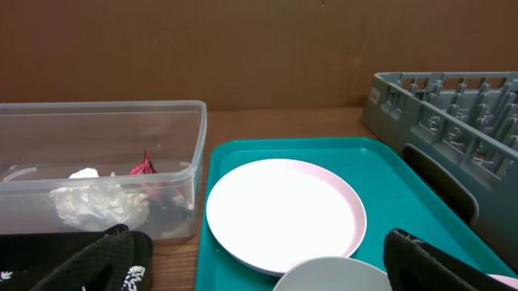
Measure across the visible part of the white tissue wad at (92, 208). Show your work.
Actual size: about 8.2 cm
Endpoints: (57, 210), (148, 205)
Size in pixels = sqrt((148 - 57)^2 + (210 - 205)^2) = 91 px
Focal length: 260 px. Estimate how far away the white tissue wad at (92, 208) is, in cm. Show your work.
Distance = focal length * actual size / size in pixels = 260 * 8.2 / 91 = 23.4 cm
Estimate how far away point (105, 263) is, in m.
0.079
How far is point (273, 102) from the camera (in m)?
0.610
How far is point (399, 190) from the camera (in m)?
0.372
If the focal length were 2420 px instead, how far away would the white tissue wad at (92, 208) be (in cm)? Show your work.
Distance = focal length * actual size / size in pixels = 2420 * 8.2 / 91 = 218.1 cm
